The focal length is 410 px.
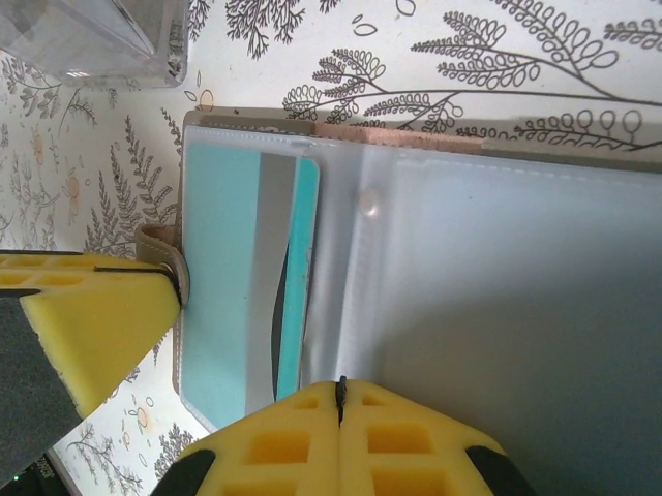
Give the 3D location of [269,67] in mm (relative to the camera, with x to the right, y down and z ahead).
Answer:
(-17, -49, 108)

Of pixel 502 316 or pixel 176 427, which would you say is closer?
pixel 502 316

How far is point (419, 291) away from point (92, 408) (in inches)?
3.52

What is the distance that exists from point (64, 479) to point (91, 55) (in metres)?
0.278

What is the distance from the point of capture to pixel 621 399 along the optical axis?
5.9 cm

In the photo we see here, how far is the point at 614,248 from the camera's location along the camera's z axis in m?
0.057

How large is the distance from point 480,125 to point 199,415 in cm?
12.1

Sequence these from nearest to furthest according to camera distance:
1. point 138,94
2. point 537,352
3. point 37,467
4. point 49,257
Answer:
point 537,352
point 49,257
point 138,94
point 37,467

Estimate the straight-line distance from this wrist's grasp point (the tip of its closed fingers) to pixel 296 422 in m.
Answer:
0.024

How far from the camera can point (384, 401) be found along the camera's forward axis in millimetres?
79

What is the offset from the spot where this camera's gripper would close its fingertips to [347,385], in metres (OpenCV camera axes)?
(0.002, -0.006, -0.007)

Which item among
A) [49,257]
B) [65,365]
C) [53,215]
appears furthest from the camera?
[53,215]

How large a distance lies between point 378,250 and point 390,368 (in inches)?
0.98

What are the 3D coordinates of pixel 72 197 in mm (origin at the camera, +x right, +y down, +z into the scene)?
(-137, -26, 210)

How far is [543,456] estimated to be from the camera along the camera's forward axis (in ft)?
0.220

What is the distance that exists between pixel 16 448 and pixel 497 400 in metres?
0.112

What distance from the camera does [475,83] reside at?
0.245 ft

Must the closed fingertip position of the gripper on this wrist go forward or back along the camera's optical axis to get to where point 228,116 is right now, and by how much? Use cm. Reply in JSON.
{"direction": "forward", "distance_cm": 2.8}

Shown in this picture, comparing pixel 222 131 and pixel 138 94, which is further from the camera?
pixel 138 94

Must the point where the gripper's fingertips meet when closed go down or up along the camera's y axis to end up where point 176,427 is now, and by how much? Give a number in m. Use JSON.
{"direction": "down", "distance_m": 0.037}

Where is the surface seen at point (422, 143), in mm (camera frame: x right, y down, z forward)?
(18, -21, 81)

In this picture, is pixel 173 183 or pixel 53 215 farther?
pixel 53 215

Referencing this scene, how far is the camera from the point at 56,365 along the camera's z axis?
0.098 metres

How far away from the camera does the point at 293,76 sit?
0.103m

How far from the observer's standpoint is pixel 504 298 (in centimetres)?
6.8

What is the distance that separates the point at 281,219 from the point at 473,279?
0.152ft

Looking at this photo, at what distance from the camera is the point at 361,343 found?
0.088 m
